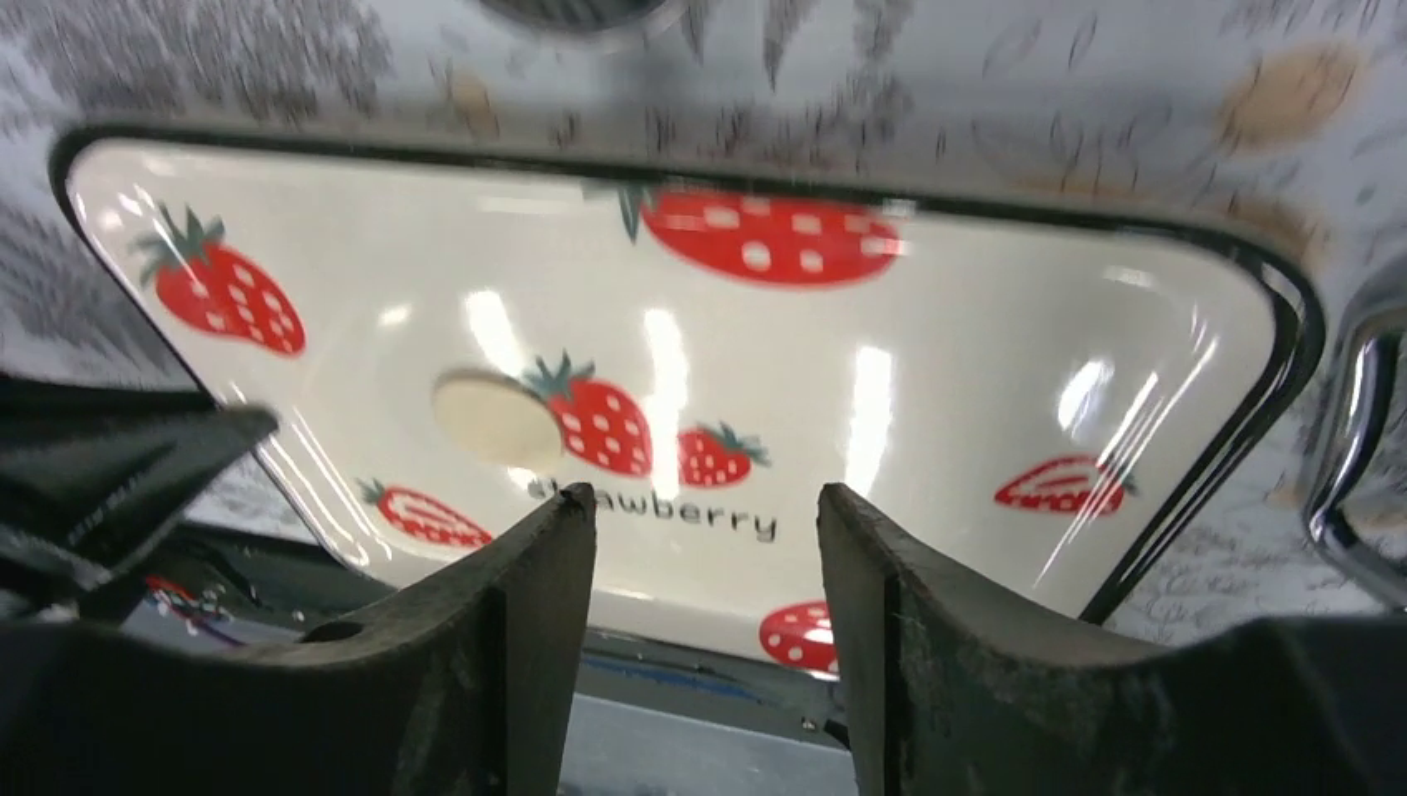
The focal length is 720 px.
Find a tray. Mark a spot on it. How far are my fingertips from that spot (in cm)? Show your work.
Where the fingertips would meet: at (706, 495), depth ≈ 14.9 cm
Tray: at (515, 327), depth ≈ 23.8 cm
Forward = object depth − fingertip depth = 23.8 − 14.9 = 8.9 cm
Right of the fingertips ≈ -6.4 cm
Down from the fingertips ≈ -4.4 cm
Total distance = √(forward² + right² + down²) = √(8.9² + (-6.4)² + (-4.4)²) = 11.8 cm
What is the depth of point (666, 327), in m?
0.22
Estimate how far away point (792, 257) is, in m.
0.19
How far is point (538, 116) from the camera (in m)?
0.18
